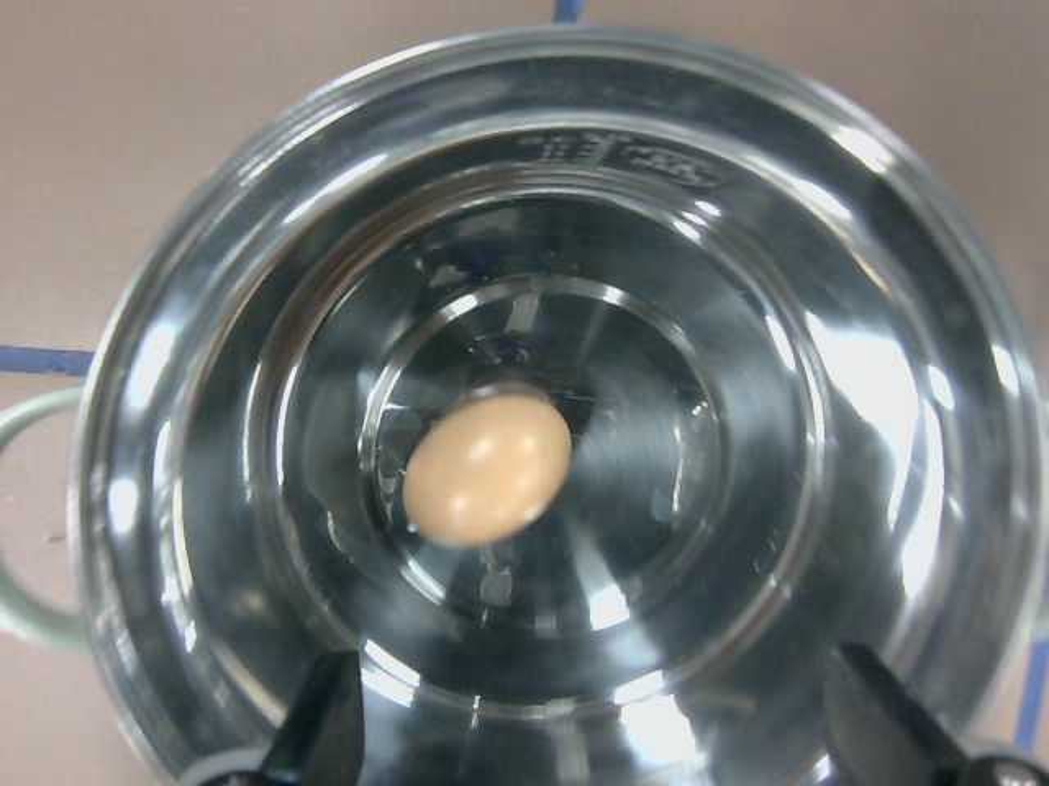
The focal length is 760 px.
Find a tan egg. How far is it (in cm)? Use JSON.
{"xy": [485, 474], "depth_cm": 23.5}
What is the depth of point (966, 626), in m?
0.199
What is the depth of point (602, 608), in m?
0.281
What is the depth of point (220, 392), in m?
0.196
